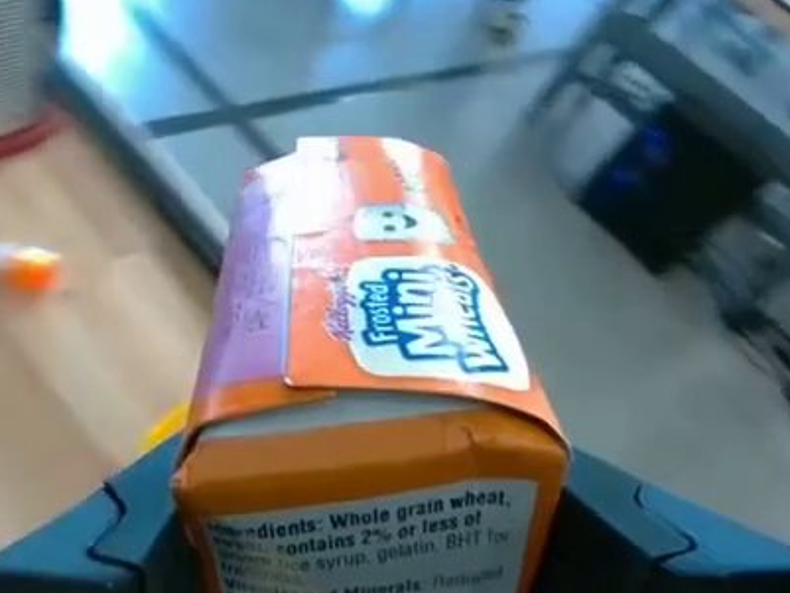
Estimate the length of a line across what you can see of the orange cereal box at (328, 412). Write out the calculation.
Physical span ≈ 4.0 cm
Endpoints: (190, 412), (552, 412)
Span in pixels = 552 - 190 = 362 px
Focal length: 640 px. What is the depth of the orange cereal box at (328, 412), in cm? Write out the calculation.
Depth = focal length × physical span / span in pixels = 640 × 4.0 / 362 = 7.1 cm
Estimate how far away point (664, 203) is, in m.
2.306
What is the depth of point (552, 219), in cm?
239.2
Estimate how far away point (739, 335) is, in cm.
241.9
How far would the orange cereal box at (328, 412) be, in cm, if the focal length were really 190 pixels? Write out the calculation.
Depth = focal length × physical span / span in pixels = 190 × 4.0 / 362 = 2.1 cm
